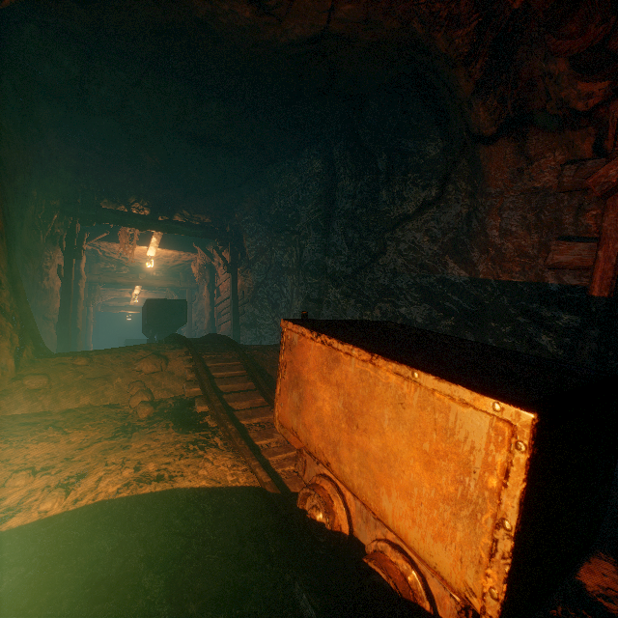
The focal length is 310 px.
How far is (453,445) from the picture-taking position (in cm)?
104

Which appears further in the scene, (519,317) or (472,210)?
(472,210)

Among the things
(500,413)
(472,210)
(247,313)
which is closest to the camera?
(500,413)

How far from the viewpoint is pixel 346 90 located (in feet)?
14.9

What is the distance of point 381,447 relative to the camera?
1.30m

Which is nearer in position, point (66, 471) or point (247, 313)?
point (66, 471)

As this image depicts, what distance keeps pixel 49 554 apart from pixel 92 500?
35cm

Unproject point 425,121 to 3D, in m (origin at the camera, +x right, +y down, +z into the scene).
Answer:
(1.64, -2.65, 4.36)

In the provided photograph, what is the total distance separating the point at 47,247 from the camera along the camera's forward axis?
7.16m

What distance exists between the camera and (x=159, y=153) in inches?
265

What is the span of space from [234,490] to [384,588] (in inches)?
52.0

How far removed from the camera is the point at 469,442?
1.00m

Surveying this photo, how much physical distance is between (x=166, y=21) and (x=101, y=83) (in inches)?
90.9

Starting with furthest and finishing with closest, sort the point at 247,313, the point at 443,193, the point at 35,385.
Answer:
the point at 247,313 > the point at 443,193 > the point at 35,385

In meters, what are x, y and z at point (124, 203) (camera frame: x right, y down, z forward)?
(-5.17, -2.96, 8.64)

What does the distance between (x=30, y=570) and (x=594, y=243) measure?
14.9 feet

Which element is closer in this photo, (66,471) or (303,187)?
(66,471)

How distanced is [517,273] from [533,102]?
1740 mm

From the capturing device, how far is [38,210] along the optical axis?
251 inches

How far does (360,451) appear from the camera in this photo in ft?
4.62

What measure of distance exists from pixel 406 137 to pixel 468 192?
4.74 ft

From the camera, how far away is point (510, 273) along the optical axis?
3.60 meters

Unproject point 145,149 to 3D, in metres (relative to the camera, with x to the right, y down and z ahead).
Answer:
(-3.49, -3.41, 6.59)
